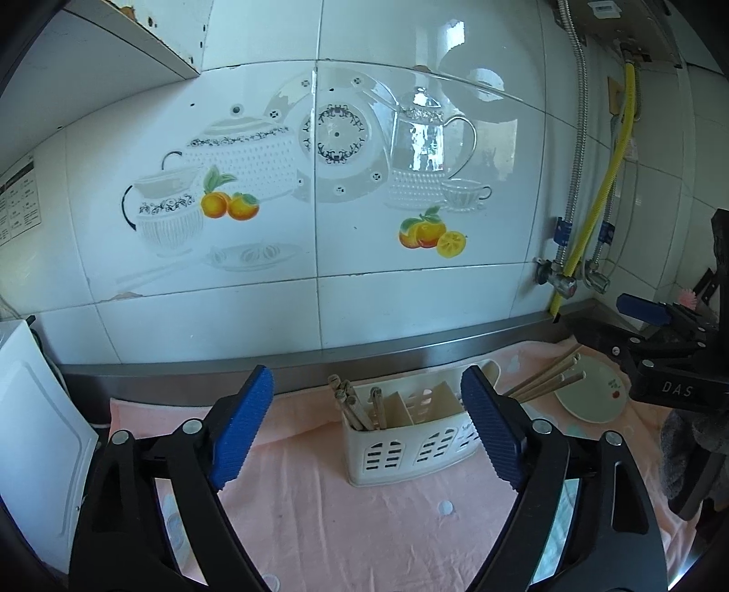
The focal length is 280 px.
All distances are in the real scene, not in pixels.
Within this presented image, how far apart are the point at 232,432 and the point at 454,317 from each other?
0.39 m

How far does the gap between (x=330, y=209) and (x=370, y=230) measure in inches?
2.12

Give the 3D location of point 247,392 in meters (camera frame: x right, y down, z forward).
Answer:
(-0.048, 0.039, 0.100)

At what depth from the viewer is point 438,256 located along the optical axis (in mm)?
361

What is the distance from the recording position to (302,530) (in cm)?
23.9

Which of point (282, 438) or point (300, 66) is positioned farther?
point (282, 438)

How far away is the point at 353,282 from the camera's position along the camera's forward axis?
0.34 meters

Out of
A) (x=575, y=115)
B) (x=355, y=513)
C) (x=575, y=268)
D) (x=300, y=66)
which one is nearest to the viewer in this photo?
(x=300, y=66)

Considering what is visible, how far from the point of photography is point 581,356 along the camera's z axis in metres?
0.47

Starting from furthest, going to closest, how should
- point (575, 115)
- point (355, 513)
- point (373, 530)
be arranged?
point (575, 115)
point (355, 513)
point (373, 530)

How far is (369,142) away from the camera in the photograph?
26.9 cm

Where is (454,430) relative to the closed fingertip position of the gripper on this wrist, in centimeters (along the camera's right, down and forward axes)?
(9.6, 11.4, 14.1)

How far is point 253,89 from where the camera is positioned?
0.683 feet

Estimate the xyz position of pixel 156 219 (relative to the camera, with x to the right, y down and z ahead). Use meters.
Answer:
(-0.234, -0.083, 0.239)

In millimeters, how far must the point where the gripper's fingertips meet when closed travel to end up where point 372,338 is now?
267

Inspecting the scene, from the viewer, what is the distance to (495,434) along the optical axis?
84mm

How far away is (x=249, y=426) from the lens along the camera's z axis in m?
0.10

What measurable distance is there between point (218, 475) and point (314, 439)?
0.34 meters

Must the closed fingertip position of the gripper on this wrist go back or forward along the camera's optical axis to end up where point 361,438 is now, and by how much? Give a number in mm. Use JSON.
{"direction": "forward", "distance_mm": 111}

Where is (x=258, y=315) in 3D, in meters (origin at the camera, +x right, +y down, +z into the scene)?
(-0.135, 0.026, 0.331)

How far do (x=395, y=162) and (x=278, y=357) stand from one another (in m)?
0.29

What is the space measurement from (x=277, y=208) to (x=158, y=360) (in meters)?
0.28

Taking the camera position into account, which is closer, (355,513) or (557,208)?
(355,513)

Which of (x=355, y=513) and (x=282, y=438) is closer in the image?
(x=355, y=513)

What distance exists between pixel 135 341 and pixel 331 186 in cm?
34.3

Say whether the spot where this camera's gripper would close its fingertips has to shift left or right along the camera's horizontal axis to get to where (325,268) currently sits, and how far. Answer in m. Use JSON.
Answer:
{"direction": "left", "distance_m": 0.048}

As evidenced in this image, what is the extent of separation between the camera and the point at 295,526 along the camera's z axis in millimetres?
242
